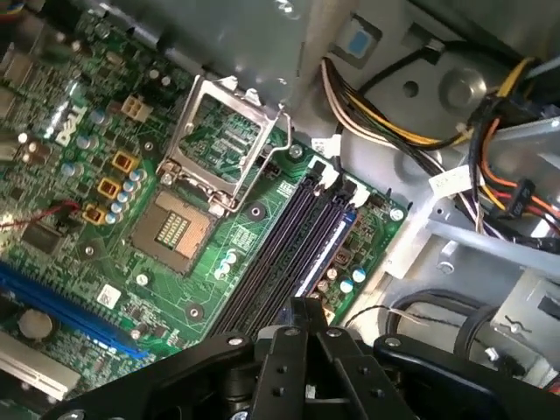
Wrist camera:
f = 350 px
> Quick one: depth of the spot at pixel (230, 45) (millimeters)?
133 millimeters.
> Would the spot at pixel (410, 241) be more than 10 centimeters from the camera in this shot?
yes
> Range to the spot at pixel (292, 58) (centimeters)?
It's about 10.7 centimeters away.
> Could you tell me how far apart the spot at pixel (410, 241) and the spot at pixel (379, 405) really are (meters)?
They're about 0.160 meters apart.
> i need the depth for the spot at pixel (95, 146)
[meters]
The spot at pixel (95, 146) sits about 0.205 meters away.
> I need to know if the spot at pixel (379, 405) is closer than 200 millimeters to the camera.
yes
